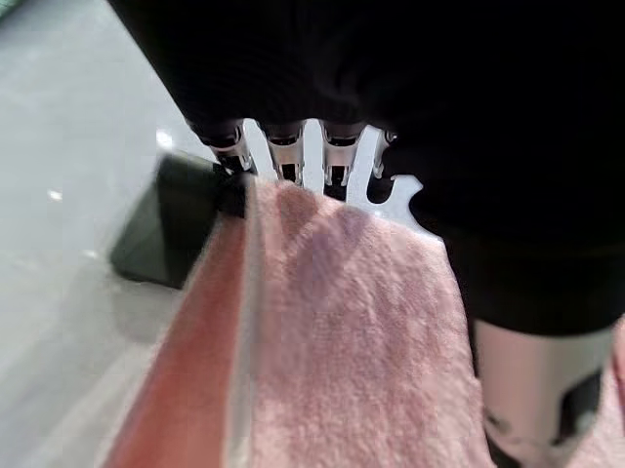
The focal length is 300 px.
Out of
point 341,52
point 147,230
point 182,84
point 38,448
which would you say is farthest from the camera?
point 147,230

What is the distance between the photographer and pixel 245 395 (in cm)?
12.9

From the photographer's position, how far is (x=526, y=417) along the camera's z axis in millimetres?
72

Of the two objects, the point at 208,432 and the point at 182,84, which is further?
the point at 208,432

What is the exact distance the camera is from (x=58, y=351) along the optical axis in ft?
0.47

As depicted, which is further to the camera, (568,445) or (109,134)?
(109,134)

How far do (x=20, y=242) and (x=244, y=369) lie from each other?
5.44 inches

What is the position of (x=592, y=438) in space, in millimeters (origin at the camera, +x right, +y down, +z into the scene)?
(137, 94, 152)

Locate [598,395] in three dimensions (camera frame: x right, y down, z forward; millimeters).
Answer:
(64, 33, 70)

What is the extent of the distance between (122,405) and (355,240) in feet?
0.45

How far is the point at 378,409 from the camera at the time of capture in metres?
0.14

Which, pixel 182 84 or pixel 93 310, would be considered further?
pixel 93 310

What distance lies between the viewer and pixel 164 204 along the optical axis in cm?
16.1

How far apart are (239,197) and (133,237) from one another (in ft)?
0.23

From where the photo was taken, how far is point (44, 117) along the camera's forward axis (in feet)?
0.63

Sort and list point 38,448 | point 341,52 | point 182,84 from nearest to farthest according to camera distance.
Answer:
point 341,52 < point 182,84 < point 38,448

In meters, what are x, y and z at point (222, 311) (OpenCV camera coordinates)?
(-0.047, 0.029, 0.149)

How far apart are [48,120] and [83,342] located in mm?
147

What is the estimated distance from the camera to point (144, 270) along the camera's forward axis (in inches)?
6.57

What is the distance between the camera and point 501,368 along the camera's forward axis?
73 millimetres

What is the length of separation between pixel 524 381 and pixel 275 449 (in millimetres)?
99

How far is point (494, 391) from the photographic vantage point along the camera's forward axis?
0.08 metres
